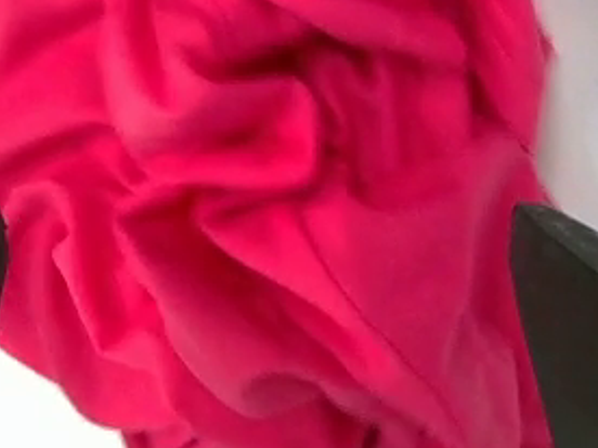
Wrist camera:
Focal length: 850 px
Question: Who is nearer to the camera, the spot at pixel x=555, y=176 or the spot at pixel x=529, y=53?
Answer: the spot at pixel x=529, y=53

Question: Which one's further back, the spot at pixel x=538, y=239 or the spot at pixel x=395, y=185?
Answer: the spot at pixel x=395, y=185

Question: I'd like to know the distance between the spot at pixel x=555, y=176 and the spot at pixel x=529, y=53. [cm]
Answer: 5.3 centimetres

